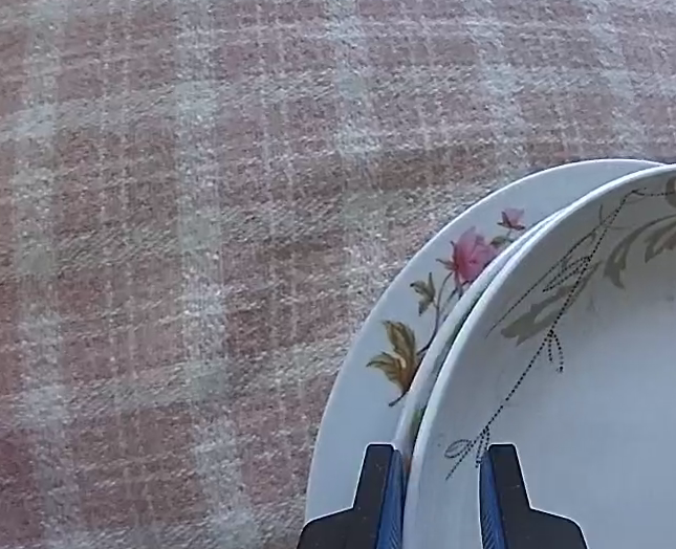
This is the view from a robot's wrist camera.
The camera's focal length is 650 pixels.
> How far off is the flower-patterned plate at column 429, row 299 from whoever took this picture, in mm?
Maybe 152 mm.
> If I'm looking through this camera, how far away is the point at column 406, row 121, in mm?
Maybe 188 mm.
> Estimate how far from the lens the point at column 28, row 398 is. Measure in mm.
It's 155 mm away.
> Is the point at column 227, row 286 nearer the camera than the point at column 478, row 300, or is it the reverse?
Looks like the point at column 478, row 300.
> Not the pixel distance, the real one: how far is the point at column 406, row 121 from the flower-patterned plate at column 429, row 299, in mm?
Best guess: 63 mm.
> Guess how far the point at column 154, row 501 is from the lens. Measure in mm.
I'd say 155 mm.
